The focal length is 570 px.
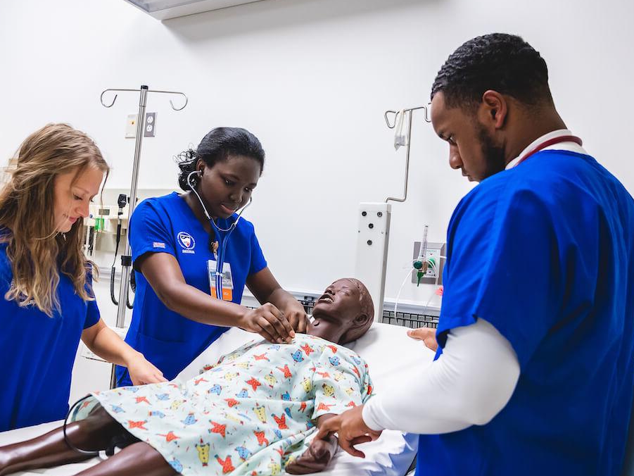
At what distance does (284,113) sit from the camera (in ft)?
9.98

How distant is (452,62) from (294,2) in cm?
226

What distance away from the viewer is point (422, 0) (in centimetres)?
272

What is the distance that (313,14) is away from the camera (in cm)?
299

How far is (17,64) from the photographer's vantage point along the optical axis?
396cm

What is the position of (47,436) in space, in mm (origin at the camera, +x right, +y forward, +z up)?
(-546, 1110, -403)

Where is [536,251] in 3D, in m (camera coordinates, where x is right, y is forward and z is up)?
(0.30, 0.81, -0.02)

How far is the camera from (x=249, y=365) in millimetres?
1487

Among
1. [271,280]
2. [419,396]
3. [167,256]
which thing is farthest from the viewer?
[271,280]

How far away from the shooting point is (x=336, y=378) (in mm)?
1524

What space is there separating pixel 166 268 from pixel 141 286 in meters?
0.25

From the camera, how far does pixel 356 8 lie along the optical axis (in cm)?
289

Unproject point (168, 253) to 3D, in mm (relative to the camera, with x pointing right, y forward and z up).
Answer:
(-454, 1712, -48)

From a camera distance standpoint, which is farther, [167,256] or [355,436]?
[167,256]

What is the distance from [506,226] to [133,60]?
10.7 ft

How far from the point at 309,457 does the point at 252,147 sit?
1018 mm

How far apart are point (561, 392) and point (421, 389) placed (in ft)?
0.68

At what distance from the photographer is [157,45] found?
345 centimetres

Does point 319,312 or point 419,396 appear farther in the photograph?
point 319,312

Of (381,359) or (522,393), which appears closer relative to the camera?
(522,393)

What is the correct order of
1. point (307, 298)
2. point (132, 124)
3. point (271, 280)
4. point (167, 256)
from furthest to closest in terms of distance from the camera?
point (132, 124) > point (307, 298) > point (271, 280) > point (167, 256)

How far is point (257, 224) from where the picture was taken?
3078 millimetres

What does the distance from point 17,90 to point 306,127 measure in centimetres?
234
